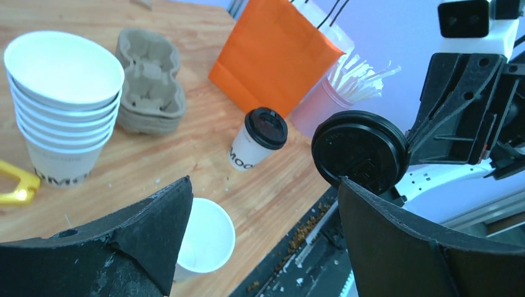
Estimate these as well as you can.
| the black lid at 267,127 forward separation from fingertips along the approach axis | 25.9 centimetres |
